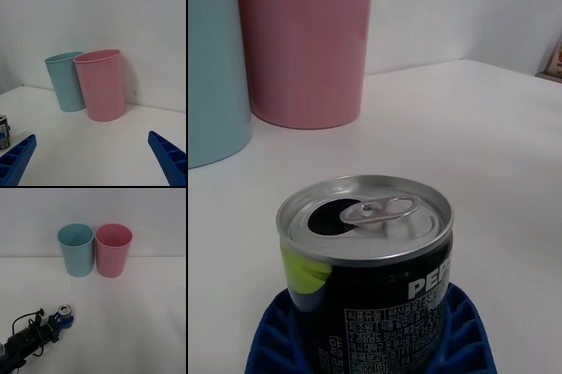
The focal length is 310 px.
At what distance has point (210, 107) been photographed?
27.1 centimetres

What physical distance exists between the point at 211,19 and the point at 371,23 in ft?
1.210

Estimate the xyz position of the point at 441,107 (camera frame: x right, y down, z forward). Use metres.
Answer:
(0.107, -0.127, 0.493)

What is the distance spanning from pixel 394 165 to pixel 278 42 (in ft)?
0.582

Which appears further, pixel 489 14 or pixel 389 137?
pixel 489 14

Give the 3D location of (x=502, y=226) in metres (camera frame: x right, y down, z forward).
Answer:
(0.108, 0.033, 0.258)

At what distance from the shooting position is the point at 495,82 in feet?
2.194

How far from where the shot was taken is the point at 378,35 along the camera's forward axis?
576mm

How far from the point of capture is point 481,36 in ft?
2.712

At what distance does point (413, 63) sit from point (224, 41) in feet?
1.643

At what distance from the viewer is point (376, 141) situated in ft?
1.220

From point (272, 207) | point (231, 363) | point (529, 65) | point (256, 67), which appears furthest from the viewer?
point (529, 65)

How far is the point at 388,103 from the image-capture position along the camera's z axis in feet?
1.584

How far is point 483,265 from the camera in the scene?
8.60 inches

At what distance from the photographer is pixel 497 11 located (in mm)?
823

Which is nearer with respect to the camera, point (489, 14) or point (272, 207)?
point (272, 207)

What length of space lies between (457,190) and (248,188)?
0.193 metres

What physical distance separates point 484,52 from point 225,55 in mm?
801

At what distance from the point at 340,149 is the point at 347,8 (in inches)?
5.82

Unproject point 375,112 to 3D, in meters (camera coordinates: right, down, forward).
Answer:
(0.001, -0.109, 0.449)

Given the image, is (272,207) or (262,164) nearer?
(272,207)

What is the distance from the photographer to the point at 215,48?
10.06 inches

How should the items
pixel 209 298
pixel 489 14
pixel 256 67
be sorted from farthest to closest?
pixel 489 14 > pixel 256 67 > pixel 209 298
